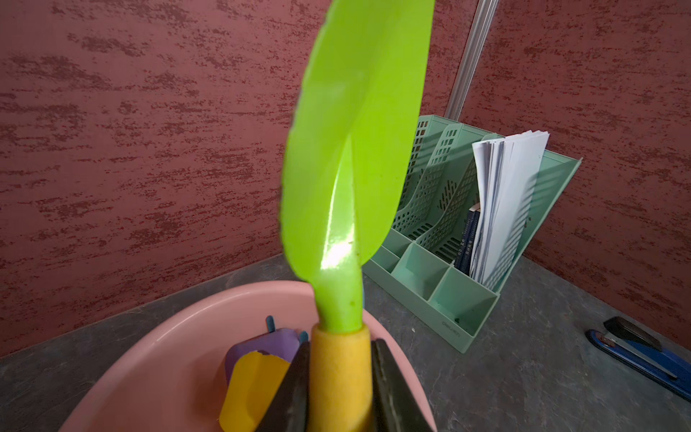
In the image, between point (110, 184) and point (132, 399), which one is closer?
point (132, 399)

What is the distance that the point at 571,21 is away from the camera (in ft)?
1.725

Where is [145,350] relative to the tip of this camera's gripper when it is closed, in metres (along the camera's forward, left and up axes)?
(0.073, 0.137, -0.038)

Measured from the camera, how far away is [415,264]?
49.1cm

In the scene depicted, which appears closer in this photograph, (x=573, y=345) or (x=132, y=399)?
(x=132, y=399)

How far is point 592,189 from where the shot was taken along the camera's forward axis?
1.822 feet

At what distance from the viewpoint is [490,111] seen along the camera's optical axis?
676 mm

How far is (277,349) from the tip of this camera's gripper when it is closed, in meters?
0.154

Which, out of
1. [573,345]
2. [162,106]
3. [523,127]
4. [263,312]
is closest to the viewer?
[263,312]

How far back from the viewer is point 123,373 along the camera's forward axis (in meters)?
0.158

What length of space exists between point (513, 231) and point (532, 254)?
0.804 ft

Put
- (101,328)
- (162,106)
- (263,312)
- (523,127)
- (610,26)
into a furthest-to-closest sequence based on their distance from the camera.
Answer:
(523,127) > (610,26) > (101,328) > (162,106) > (263,312)

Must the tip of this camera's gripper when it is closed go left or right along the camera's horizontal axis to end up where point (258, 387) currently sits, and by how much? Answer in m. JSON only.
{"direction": "left", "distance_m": 0.062}

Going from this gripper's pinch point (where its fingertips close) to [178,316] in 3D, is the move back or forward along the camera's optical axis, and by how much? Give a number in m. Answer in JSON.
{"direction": "forward", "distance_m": 0.093}

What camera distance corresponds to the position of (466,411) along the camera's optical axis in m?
0.335

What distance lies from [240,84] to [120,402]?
35.5 centimetres

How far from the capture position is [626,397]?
0.383m

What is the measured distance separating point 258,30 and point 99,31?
17.3 cm

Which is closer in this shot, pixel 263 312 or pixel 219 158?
pixel 263 312

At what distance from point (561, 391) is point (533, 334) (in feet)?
0.308

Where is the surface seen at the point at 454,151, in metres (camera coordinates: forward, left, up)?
(0.632, -0.291, 0.154)

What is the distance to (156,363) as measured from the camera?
176 millimetres

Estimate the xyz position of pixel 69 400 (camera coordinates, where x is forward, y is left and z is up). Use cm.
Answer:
(28.3, 32.0, -20.4)

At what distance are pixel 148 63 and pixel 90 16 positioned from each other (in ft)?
0.175

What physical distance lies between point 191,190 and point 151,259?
0.126 meters

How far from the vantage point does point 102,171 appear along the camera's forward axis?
30.5cm

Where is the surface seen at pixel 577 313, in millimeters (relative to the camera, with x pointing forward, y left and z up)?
(519, -503, -198)
